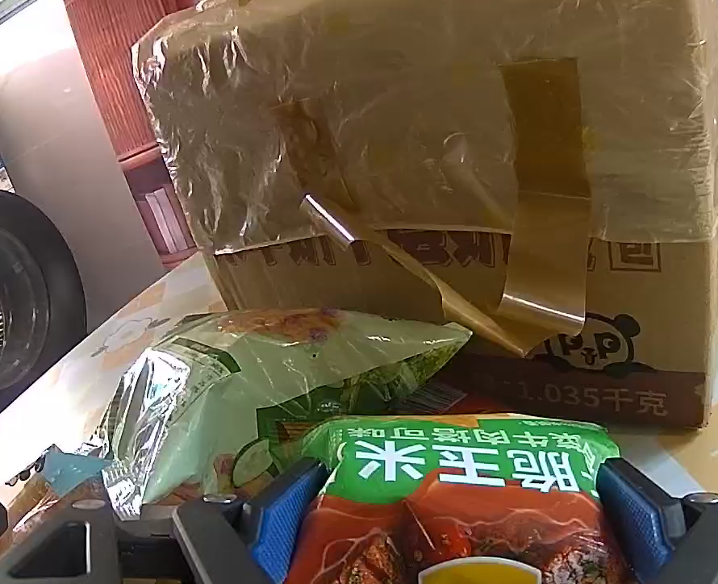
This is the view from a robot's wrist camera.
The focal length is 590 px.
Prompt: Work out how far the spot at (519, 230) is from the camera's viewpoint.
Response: Approximately 8.4 inches.

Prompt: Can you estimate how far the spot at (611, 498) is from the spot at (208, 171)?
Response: Best guess: 10.7 inches.

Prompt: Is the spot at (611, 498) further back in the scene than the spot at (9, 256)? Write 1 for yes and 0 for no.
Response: 0

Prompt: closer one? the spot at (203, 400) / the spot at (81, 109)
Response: The spot at (203, 400).

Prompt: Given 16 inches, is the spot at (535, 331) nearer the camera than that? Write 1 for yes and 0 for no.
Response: 1

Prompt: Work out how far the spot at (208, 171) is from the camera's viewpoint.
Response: 12.5 inches.

